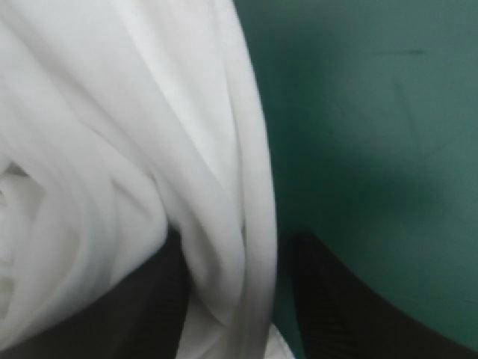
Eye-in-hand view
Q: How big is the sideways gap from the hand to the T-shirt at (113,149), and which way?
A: left 3.9 cm
